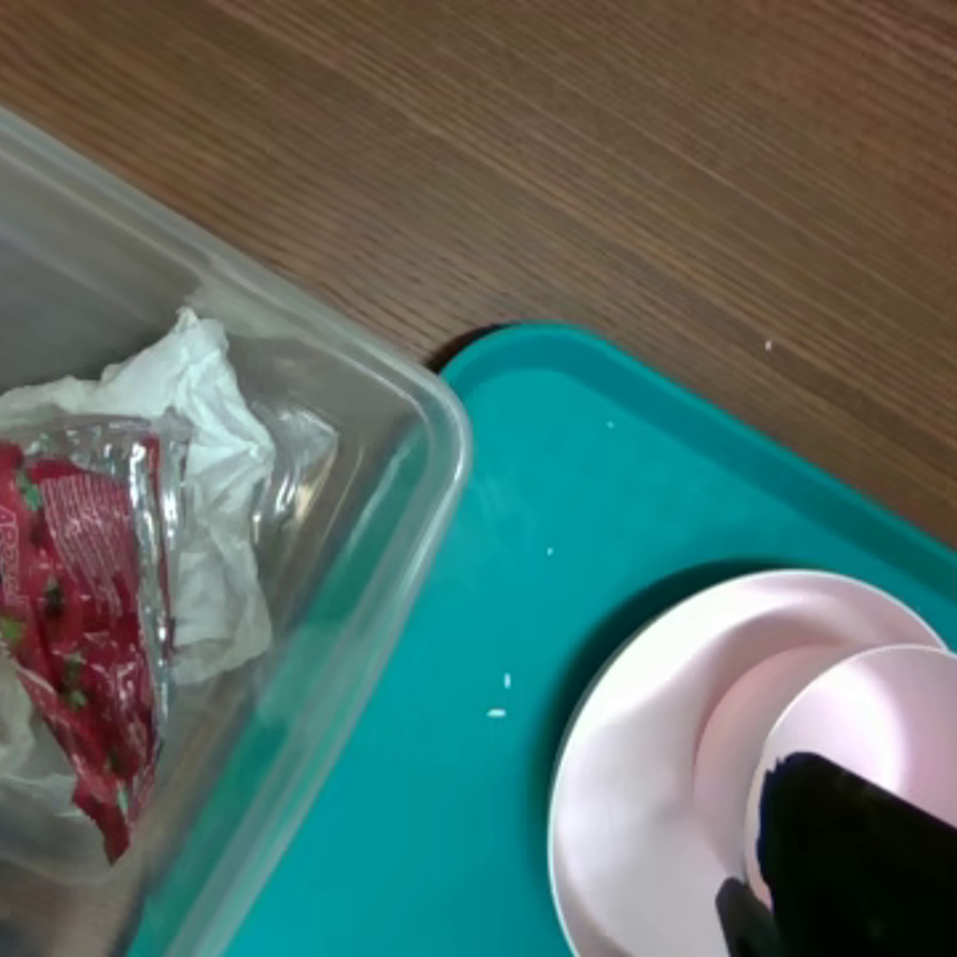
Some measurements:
tool tip to the teal serving tray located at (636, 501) (cm) = 25.9
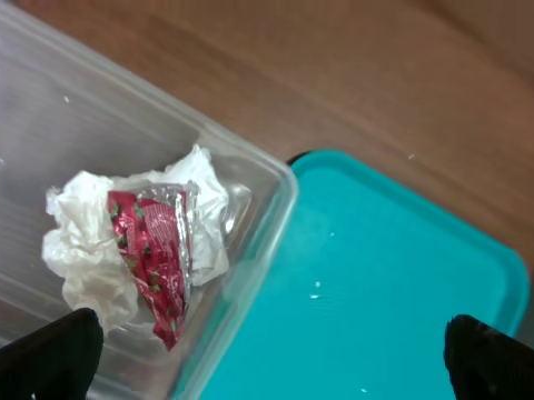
tool tip to the red wrapper (cm) = 19.8
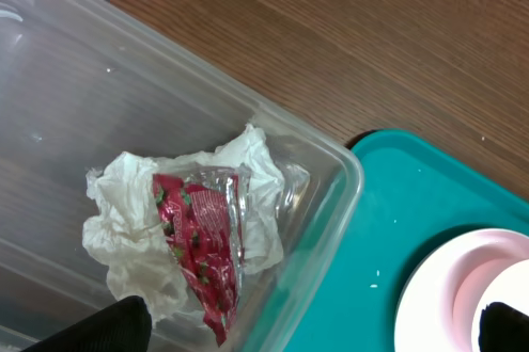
tool tip to the teal serving tray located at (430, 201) (cm) = 25.9
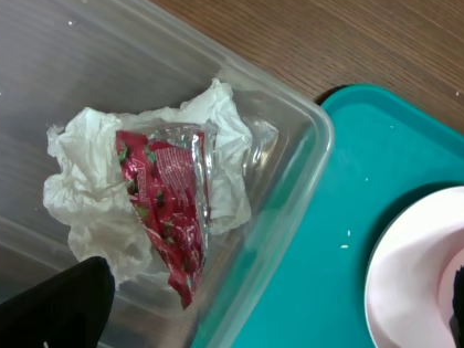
tool tip to the red wrapper (cm) = 16.4
